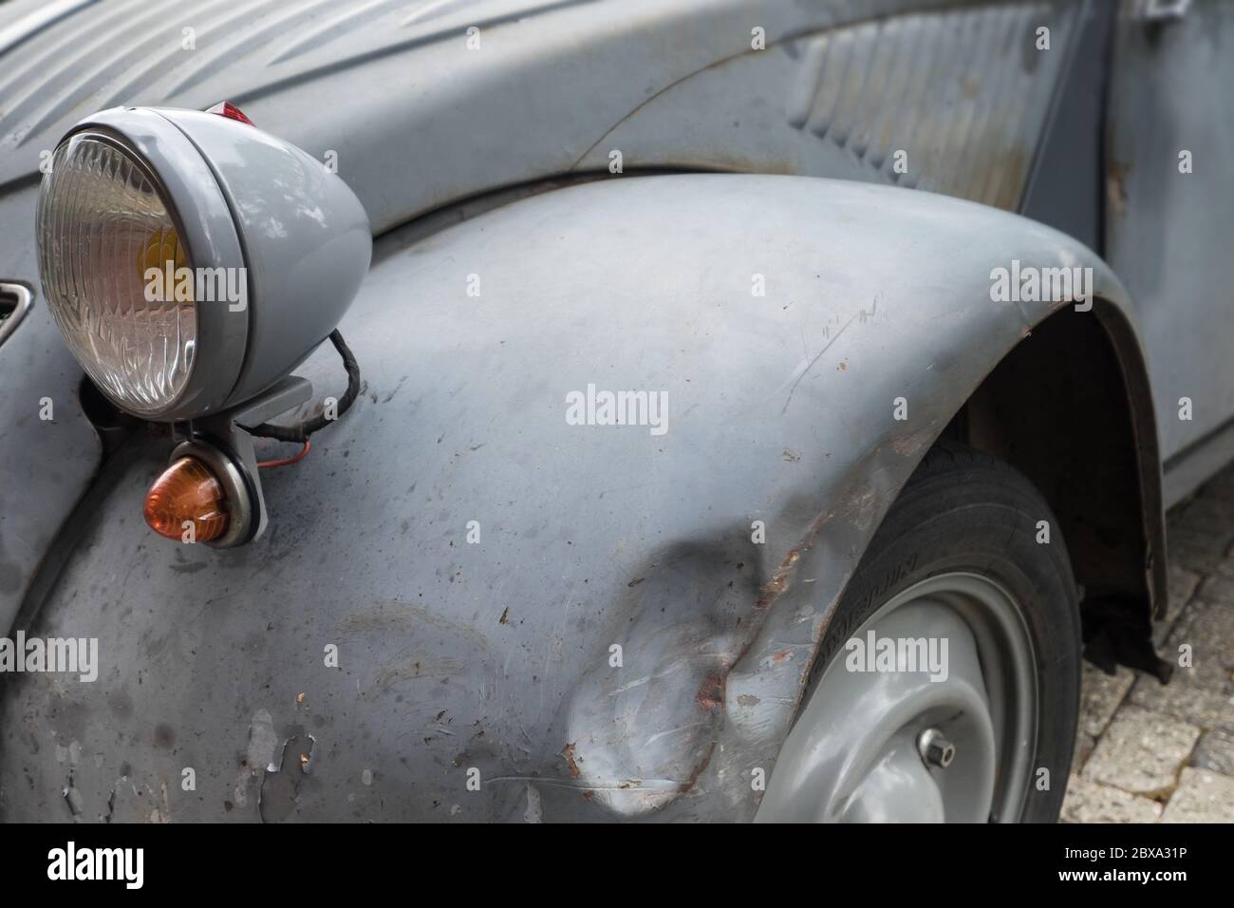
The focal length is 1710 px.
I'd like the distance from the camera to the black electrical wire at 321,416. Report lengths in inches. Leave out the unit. 42.3
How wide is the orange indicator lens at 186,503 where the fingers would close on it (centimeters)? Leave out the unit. 4.9
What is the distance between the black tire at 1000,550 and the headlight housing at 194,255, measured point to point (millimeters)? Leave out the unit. 661
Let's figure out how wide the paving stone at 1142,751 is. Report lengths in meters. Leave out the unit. 0.133
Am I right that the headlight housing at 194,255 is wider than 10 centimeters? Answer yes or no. yes
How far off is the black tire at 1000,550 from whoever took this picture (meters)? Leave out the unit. 1.292
